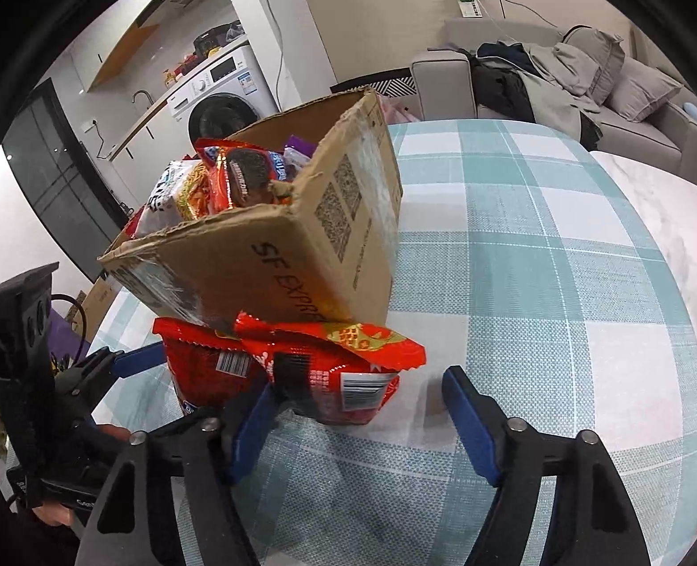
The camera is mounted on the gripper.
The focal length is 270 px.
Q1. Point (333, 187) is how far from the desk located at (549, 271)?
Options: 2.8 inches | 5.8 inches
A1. 5.8 inches

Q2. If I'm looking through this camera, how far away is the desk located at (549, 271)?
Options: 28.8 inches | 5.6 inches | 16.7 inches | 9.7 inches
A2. 5.6 inches

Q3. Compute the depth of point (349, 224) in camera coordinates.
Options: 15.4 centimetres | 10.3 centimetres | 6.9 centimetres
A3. 10.3 centimetres

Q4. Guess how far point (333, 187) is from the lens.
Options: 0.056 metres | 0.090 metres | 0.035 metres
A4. 0.090 metres

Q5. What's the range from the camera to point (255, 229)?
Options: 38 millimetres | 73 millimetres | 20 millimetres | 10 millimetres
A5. 73 millimetres

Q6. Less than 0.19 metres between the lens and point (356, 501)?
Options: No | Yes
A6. Yes

